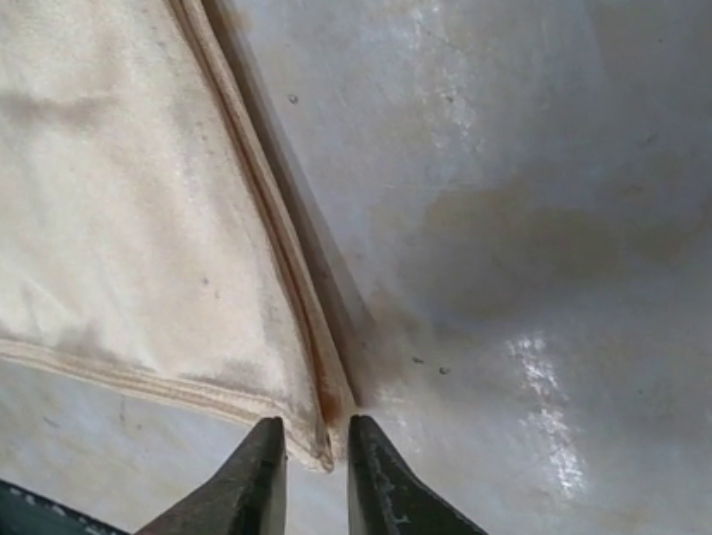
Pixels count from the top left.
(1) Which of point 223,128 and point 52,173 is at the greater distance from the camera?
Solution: Point 52,173.
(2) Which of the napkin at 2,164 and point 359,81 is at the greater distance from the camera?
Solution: The napkin at 2,164.
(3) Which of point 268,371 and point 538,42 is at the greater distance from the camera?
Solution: Point 268,371.
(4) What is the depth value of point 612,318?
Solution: 116mm.
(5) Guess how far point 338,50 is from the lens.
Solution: 113mm.
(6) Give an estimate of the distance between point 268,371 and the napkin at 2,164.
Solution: 84mm.
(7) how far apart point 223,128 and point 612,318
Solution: 72mm.
